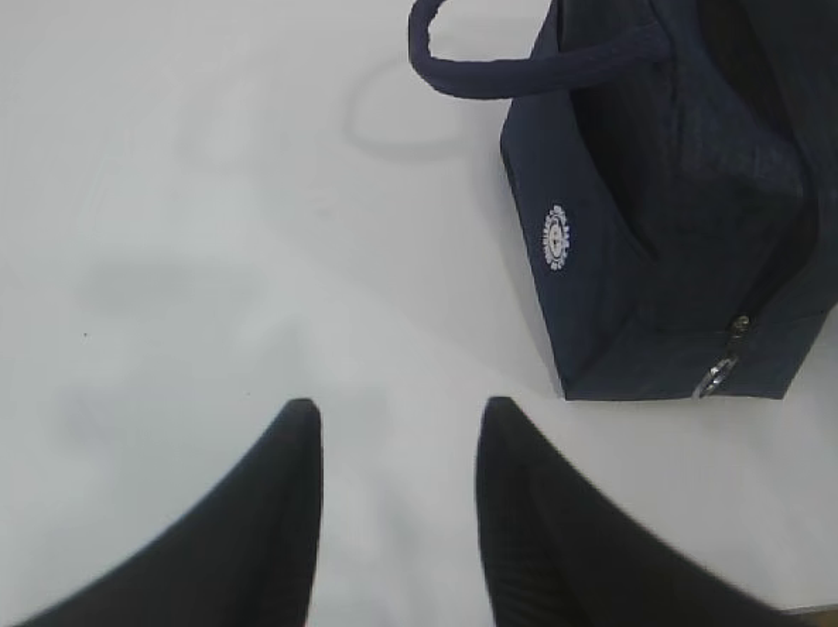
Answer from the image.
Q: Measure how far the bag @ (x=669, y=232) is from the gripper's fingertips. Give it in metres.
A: 0.194
